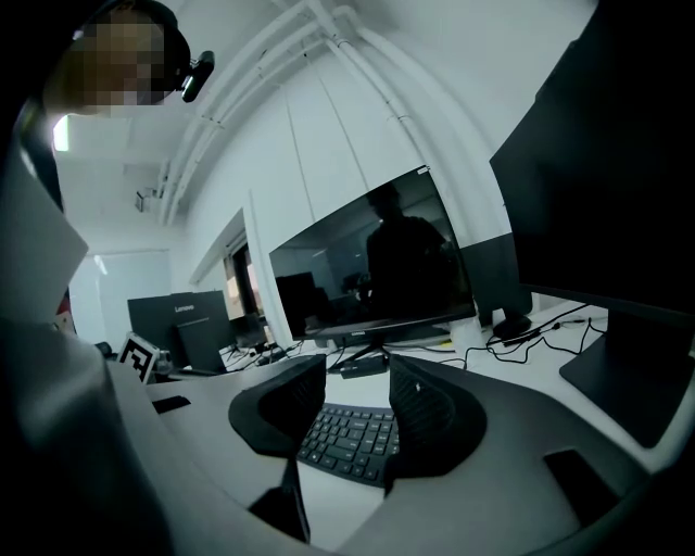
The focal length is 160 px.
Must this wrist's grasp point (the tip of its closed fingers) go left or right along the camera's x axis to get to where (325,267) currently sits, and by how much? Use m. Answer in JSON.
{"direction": "left", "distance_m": 0.083}

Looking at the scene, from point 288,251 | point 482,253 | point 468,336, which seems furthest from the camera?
point 288,251

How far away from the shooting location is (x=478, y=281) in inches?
15.52

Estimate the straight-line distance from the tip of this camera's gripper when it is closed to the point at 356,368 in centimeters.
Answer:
36.9

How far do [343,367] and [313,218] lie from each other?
0.673 m

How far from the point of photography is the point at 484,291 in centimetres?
38.9

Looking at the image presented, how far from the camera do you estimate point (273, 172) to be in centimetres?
88.8

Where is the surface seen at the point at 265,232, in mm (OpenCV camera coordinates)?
(-567, -275, 944)

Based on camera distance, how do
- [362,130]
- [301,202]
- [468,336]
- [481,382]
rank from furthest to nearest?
[301,202] > [362,130] > [468,336] > [481,382]

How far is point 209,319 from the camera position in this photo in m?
0.626

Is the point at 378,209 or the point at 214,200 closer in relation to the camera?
the point at 378,209

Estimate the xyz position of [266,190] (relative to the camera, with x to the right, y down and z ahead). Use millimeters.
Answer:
(-576, -559, 921)

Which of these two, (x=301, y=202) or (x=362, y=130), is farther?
(x=301, y=202)

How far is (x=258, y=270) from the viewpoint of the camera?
97.2 cm

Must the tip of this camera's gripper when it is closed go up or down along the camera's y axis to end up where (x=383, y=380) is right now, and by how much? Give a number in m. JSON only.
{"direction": "down", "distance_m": 0.206}

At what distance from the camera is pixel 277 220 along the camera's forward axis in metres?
0.892

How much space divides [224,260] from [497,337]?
7.376ft

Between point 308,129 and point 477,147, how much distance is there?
879mm

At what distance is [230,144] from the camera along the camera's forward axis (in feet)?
3.813

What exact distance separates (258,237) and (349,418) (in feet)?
3.586

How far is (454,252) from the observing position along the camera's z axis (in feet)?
1.057

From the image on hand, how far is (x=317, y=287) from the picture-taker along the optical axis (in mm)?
512

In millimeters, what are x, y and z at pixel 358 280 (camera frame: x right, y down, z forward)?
(10, 11, 440)

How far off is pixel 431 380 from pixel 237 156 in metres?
1.877

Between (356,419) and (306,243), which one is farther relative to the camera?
(306,243)

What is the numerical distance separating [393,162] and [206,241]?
196.0cm

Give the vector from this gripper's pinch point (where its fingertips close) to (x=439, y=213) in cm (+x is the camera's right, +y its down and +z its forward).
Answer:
(19.2, -19.2, 22.0)
